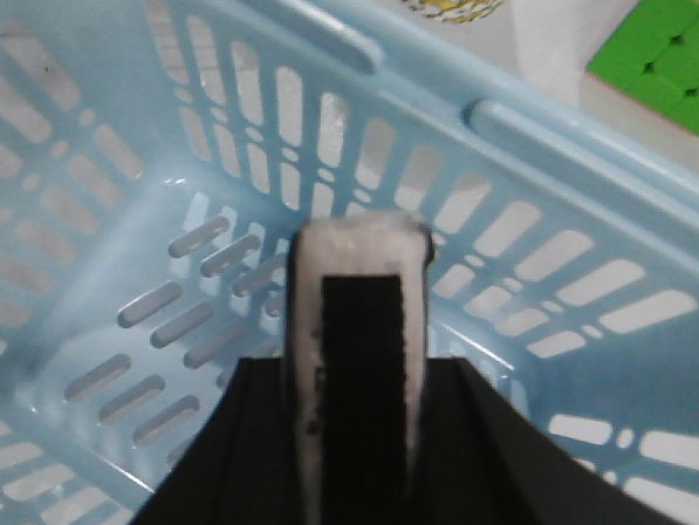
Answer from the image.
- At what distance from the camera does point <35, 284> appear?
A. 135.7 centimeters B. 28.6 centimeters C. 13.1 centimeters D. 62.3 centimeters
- B. 28.6 centimeters
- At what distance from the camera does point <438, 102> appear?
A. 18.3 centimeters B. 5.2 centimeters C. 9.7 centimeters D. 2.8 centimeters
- A. 18.3 centimeters
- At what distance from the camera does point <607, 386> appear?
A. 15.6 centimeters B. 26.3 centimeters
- B. 26.3 centimeters
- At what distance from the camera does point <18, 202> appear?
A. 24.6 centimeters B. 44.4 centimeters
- A. 24.6 centimeters
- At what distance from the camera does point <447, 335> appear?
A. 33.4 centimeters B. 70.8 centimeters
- A. 33.4 centimeters
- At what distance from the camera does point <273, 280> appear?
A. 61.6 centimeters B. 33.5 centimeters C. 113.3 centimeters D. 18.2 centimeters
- B. 33.5 centimeters
